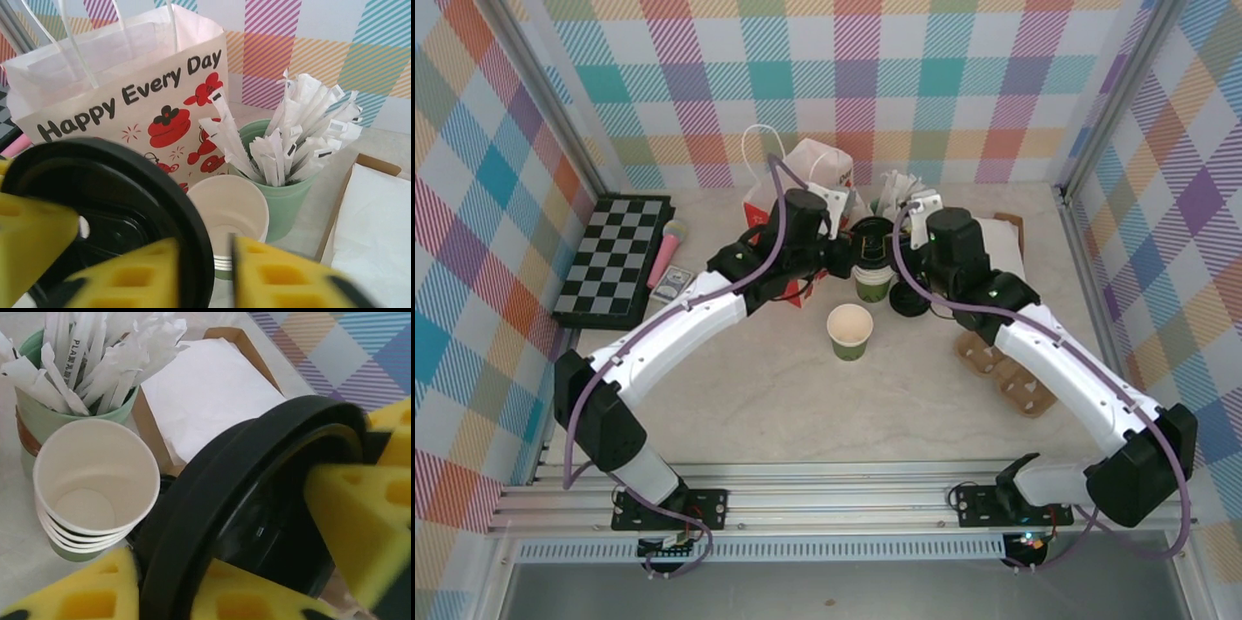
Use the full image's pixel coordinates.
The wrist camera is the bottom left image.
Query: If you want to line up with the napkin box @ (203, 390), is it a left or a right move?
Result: right
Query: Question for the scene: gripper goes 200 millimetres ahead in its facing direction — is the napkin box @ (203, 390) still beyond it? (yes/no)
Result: Yes.
